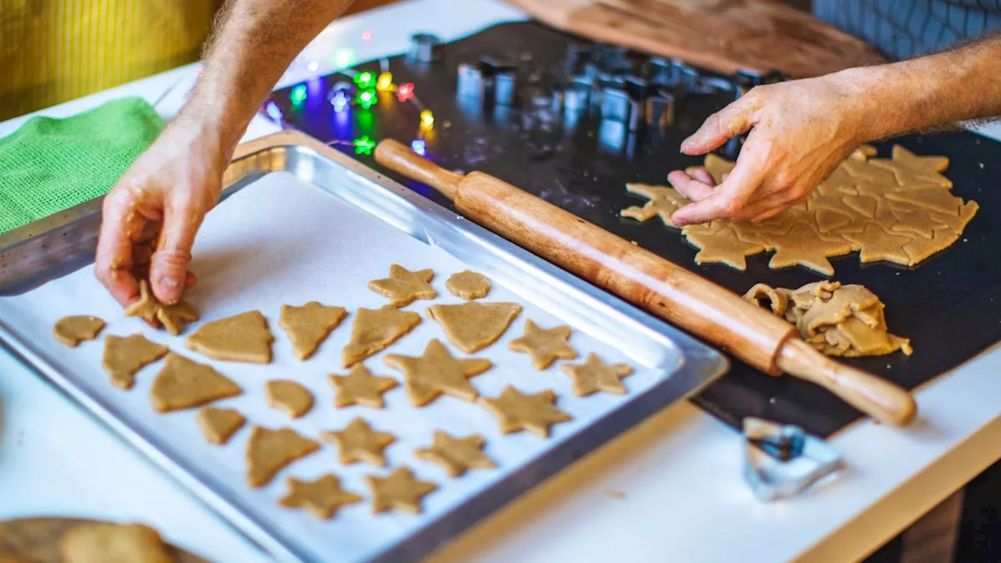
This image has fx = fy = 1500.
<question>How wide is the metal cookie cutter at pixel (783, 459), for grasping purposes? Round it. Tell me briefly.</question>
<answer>That'd be about 6 centimeters.</answer>
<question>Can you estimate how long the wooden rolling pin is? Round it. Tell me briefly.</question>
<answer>About 41 centimeters, I think.</answer>
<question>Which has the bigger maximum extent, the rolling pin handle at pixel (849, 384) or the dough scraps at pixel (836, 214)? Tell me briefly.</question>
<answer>That's the dough scraps.</answer>
